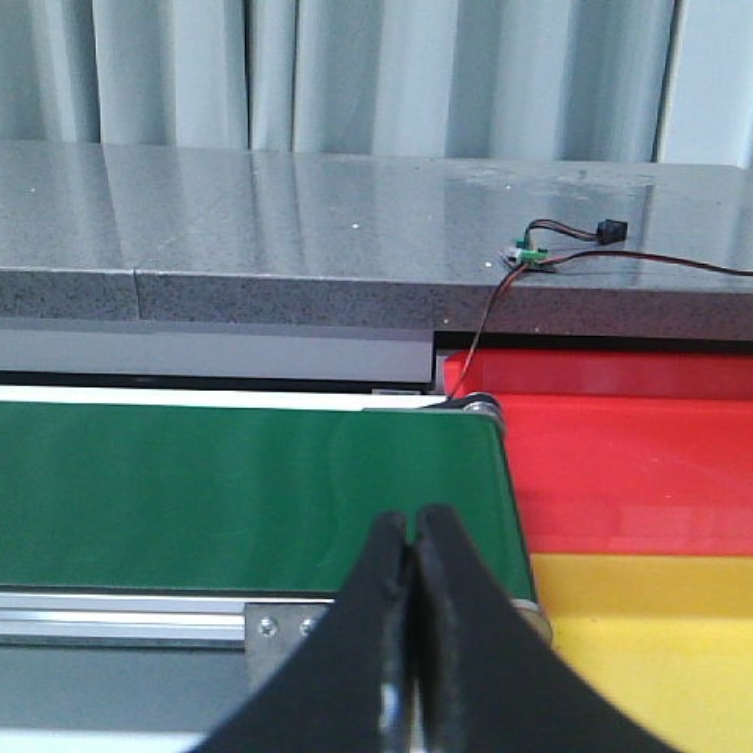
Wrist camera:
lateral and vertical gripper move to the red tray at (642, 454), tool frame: 15.3cm right, 17.3cm down
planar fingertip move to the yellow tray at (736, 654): 14.6cm right, 18.1cm down
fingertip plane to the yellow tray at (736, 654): 18.9cm
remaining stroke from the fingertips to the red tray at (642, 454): 37.0cm
